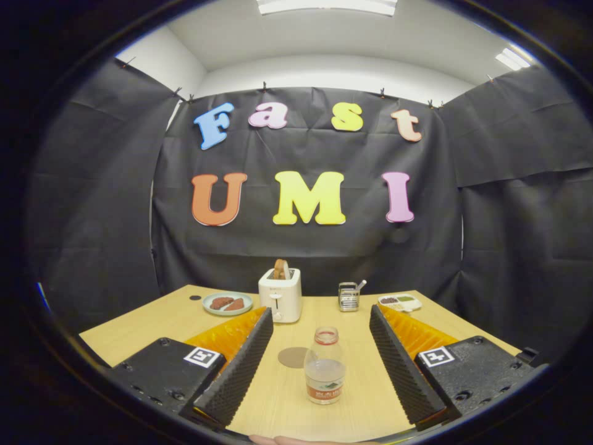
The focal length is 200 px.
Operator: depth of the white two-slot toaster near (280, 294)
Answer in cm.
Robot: 57.3cm
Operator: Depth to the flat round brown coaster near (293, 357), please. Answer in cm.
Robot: 39.6cm
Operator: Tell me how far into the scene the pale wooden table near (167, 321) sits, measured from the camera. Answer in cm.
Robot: 50.6cm
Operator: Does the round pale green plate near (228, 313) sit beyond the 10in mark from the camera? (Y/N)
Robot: Y
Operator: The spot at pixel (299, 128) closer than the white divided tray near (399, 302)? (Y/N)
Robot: N
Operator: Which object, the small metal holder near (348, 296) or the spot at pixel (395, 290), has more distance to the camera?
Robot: the spot at pixel (395, 290)
